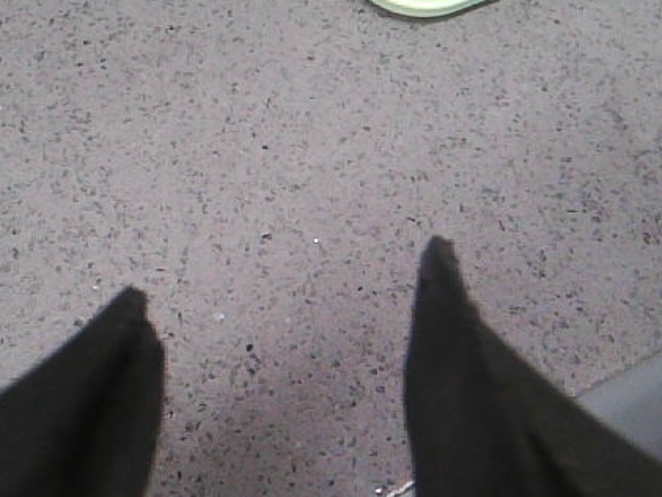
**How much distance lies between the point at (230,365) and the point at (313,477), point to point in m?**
0.046 m

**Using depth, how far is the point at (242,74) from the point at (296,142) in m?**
0.040 m

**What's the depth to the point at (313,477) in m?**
0.261 m

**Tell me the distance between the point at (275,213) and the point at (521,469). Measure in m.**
0.220 m

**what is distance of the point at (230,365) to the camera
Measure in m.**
0.273 m

